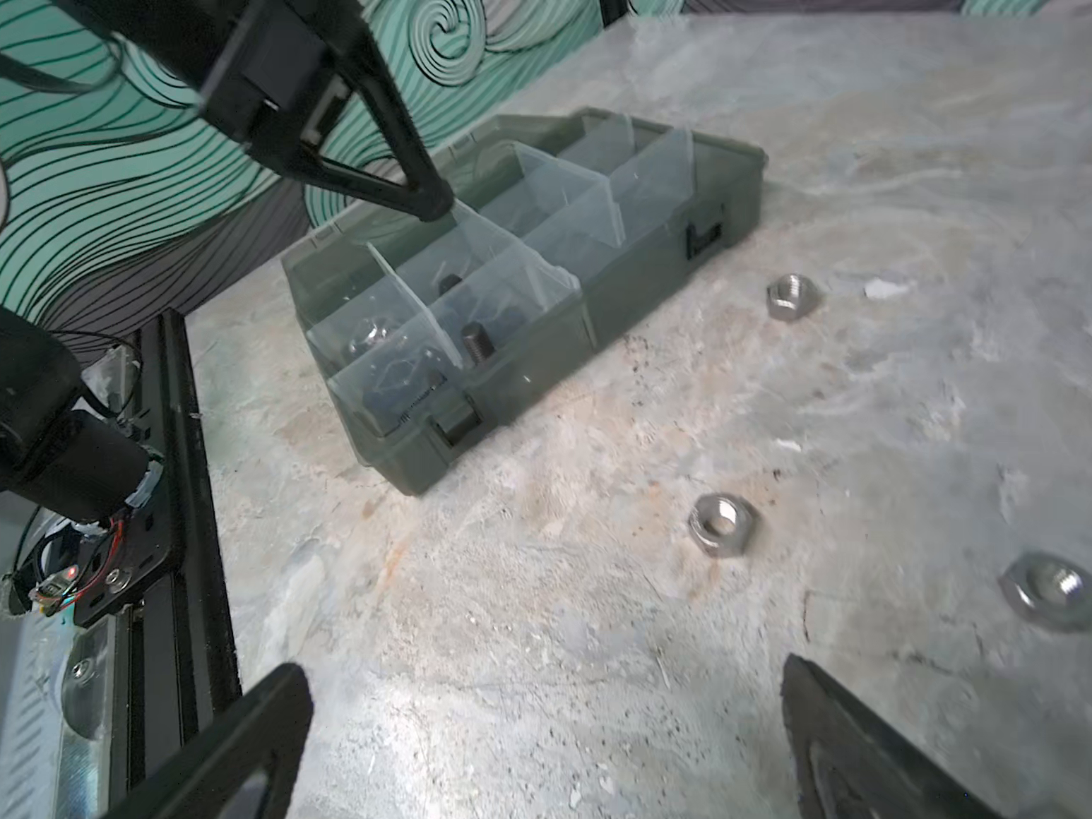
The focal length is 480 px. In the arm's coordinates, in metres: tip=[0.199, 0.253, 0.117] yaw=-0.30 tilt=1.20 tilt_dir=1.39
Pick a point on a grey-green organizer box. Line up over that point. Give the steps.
Grey-green organizer box: at (598, 201)
Where the gripper would land: (624, 766)
Gap right in the image ≈ 0.028 m, after correcting for the viewing angle (in raw pixels, the point is left of the landing spot)
Gap up in the image ≈ 0.288 m
Image right, in the arm's axes = (cos(yaw), sin(yaw)) = (cos(-0.30), sin(-0.30)) = (0.955, -0.296)
Image up, in the arm's axes = (-sin(yaw), cos(yaw)) = (0.296, 0.955)
Move = gap right * image right + gap up * image up = 0.028 * (0.955, -0.296) + 0.288 * (0.296, 0.955) = (0.112, 0.267) m
Goal = tip + move = (0.199, 0.253) + (0.112, 0.267) = (0.311, 0.520) m
Length of the move = sqrt(0.112^2 + 0.267^2) = 0.290 m
Lined up before moving (within 0.02 m)? 0.290 >= 0.02, so no
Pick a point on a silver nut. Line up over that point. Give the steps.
Silver nut: at (720, 516)
Where the gripper would land: (624, 766)
Gap right in the image ≈ 0.056 m
Gap up in the image ≈ 0.086 m
Image right, in the arm's axes = (cos(yaw), sin(yaw)) = (cos(-0.30), sin(-0.30)) = (0.955, -0.296)
Image up, in the arm's axes = (-sin(yaw), cos(yaw)) = (0.296, 0.955)
Move = gap right * image right + gap up * image up = 0.056 * (0.955, -0.296) + 0.086 * (0.296, 0.955) = (0.079, 0.066) m
Goal = tip + move = (0.199, 0.253) + (0.079, 0.066) = (0.278, 0.319) m
Length of the move = sqrt(0.079^2 + 0.066^2) = 0.103 m
Lined up before moving (within 0.02 m)? 0.103 >= 0.02, so no
